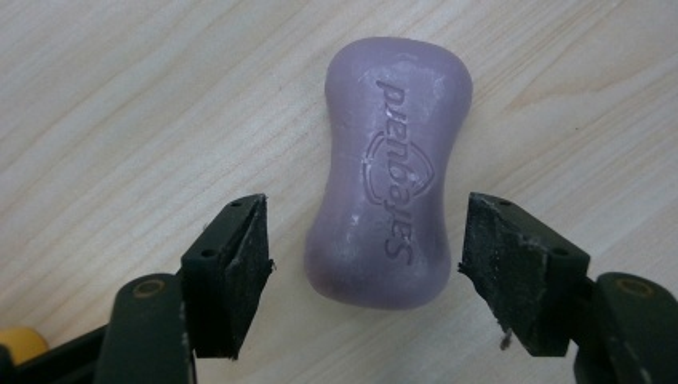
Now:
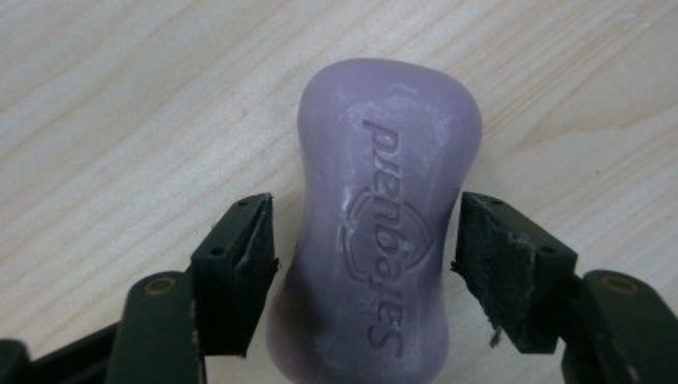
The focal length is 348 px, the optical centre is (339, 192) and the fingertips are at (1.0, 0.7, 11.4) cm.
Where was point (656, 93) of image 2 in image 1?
[626, 61]
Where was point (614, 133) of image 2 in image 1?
[590, 96]
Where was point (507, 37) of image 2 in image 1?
[495, 19]
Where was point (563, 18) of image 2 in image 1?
[542, 1]
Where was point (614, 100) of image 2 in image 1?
[589, 67]
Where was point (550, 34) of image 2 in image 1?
[532, 14]
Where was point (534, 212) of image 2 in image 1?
[523, 164]
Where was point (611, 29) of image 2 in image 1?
[584, 8]
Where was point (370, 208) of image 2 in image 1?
[384, 148]
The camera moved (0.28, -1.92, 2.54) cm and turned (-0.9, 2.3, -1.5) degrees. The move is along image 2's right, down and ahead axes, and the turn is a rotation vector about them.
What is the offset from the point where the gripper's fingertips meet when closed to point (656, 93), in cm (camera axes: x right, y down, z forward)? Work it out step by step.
Match in image 1: (626, 61)
Lens distortion: small
Corrected for the turn = (626, 61) rotated by (0.9, -2.3, 1.5) degrees = (608, 66)
Shift in x = 608 - 656 = -48 px
Pixels from centre = 608 - 339 = 269 px
Depth = (focal length * move right - pixels from centre * move ahead) / shift = (348 * 0.28 - 269 * 2.54) / (-48) = (97.44 - 683.26) / (-48) = -585.82 / (-48) = 12.2 cm
Right of the camera = (x - centre x) * depth / focal length = (656 - 339) * 12.2 / 348 = 11.1 cm
Down from the camera = (y - centre y) * depth / focal length = (93 - 192) * 12.2 / 348 = -3.5 cm
From the fingertips = (right, down, depth) - fingertips = (11.1, -3.5, 12.2) - (1.0, 0.7, 11.4) = (10.1, -4.2, 0.8) cm
Between the fingers? no
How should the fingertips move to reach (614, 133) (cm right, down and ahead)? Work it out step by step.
Match in image 1: (590, 96)
Lens distortion: small
Corrected for the turn = (590, 96) rotated by (0.9, -2.3, 1.5) degrees = (573, 99)
Shift in x = 573 - 614 = -41 px
Pixels from centre = 573 - 339 = 234 px
Depth = (focal length * move right - pixels from centre * move ahead) / shift = (348 * 0.28 - 234 * 2.54) / (-41) = (97.44 - 594.36) / (-41) = -496.92 / (-41) = 12.1 cm
Right of the camera = (x - centre x) * depth / focal length = (614 - 339) * 12.1 / 348 = 9.6 cm
Down from the camera = (y - centre y) * depth / focal length = (133 - 192) * 12.1 / 348 = -2.1 cm
From the fingertips = (right, down, depth) - fingertips = (9.6, -2.1, 12.1) - (1.0, 0.7, 11.4) = (8.6, -2.8, 0.7) cm
Between the fingers? no
